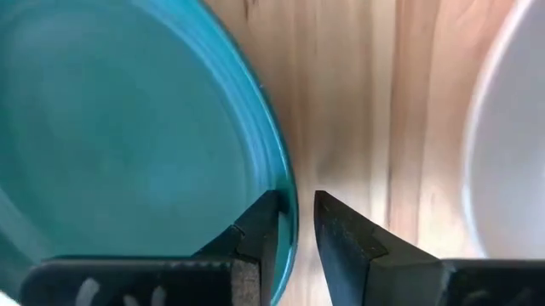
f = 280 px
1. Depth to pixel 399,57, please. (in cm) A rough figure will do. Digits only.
10
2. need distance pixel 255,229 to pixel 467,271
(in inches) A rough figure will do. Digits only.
2
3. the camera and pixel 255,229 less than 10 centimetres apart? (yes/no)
Yes
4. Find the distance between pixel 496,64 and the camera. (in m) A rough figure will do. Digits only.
0.09
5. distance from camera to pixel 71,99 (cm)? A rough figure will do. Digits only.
13
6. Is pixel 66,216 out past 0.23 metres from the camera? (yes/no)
No
